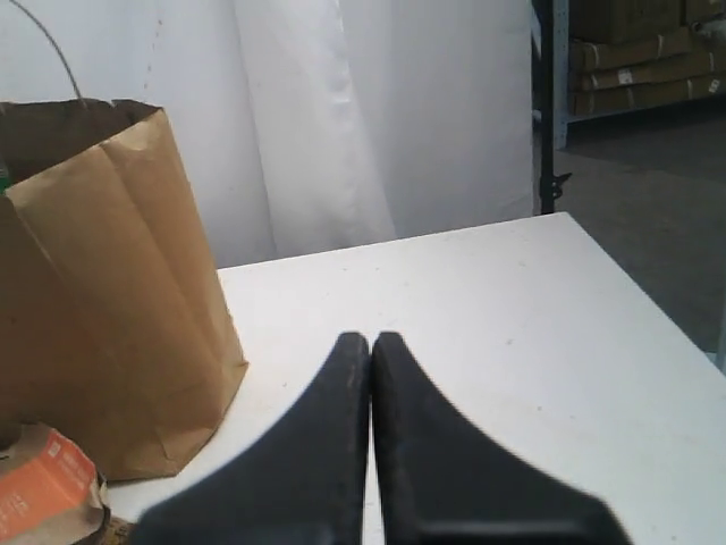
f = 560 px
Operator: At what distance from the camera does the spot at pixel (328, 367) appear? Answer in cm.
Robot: roughly 9.8cm
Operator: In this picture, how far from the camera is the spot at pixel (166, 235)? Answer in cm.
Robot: roughly 40.8cm
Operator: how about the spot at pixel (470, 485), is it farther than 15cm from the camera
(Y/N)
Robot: N
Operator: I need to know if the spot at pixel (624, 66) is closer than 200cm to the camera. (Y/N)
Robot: N
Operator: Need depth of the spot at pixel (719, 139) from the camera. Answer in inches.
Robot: roughly 103.8in
